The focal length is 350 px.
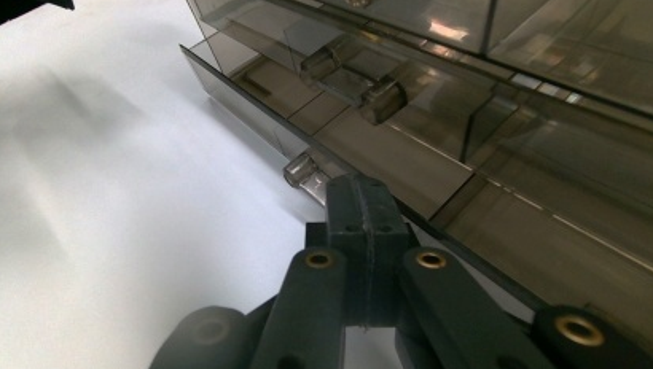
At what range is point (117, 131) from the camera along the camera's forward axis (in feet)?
0.654

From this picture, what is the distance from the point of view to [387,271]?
0.238ft

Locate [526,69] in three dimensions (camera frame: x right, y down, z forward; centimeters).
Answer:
(3.8, -2.2, 6.6)

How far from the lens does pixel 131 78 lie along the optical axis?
230 millimetres

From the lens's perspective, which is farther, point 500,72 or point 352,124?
point 352,124

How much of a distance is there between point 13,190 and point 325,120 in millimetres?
177

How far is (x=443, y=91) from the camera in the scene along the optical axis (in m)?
0.083

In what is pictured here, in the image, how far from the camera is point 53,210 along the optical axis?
0.172 meters

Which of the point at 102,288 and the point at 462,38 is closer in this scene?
the point at 462,38

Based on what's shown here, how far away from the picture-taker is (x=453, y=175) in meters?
0.136

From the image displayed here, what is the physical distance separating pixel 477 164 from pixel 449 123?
0.013m

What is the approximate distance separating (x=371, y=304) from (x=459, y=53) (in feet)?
0.188

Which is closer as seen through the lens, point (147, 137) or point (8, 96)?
point (147, 137)

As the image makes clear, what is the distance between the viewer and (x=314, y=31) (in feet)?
0.351

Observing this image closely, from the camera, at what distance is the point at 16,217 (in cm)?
17.5

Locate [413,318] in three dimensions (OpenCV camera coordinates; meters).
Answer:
(0.017, 0.026, 0.066)

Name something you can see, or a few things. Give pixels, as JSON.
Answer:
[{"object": "clear knob", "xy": [301, 169]}]

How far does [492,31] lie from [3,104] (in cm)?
32.1
